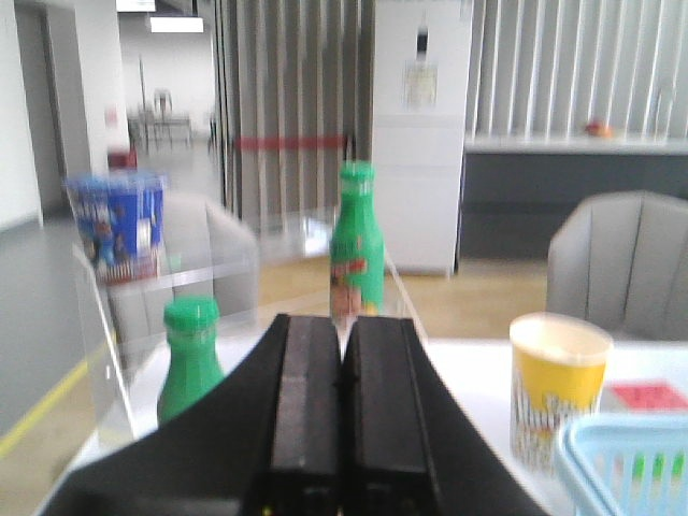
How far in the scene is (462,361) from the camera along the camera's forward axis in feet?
3.102

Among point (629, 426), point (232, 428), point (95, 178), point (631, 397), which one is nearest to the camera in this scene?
point (232, 428)

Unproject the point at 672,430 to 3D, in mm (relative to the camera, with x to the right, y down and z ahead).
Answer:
(298, 179, 483)

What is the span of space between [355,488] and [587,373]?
621 mm

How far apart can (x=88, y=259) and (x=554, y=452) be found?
465 millimetres

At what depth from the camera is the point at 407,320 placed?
0.364ft

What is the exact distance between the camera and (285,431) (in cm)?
7.7

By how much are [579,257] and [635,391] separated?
41.01 inches

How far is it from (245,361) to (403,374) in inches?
1.11

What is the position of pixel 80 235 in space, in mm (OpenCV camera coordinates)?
(-262, 2, 525)

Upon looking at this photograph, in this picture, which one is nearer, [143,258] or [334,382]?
[334,382]

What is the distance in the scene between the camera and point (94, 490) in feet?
0.195

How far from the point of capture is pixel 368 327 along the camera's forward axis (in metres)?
0.107

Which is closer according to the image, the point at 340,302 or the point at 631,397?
the point at 340,302

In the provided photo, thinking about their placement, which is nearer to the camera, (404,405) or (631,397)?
(404,405)

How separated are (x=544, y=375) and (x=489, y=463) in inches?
23.88

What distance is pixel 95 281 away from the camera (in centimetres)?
52.4

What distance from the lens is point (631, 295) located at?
1.722 meters

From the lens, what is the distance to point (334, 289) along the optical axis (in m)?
0.631

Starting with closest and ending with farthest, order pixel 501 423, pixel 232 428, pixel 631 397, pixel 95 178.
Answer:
pixel 232 428
pixel 95 178
pixel 631 397
pixel 501 423

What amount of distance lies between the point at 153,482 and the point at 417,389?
1.68 inches

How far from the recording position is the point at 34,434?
2001mm

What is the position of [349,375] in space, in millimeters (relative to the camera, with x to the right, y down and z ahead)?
(1, 25, 95)
